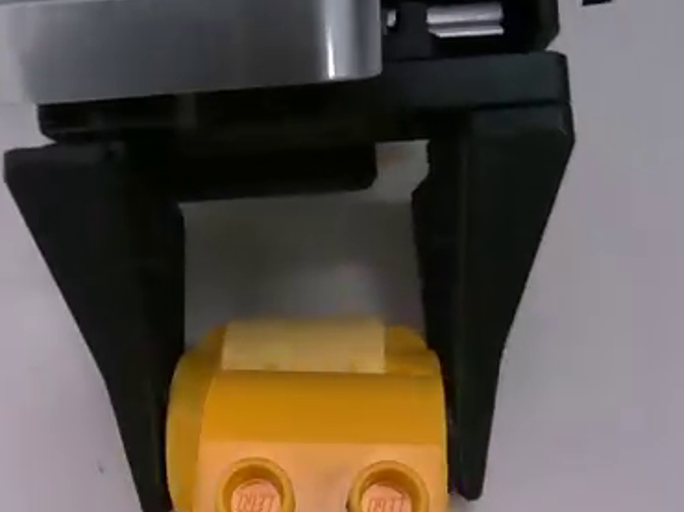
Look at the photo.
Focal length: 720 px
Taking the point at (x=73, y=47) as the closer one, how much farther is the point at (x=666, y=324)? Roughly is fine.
10 centimetres
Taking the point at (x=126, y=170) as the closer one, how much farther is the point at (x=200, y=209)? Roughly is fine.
8 centimetres
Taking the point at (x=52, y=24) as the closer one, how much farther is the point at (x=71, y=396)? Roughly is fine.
9 centimetres
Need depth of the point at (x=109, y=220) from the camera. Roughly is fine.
13 centimetres
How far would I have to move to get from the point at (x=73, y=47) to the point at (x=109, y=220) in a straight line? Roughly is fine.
5 centimetres
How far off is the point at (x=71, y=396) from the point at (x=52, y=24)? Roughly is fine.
12 centimetres
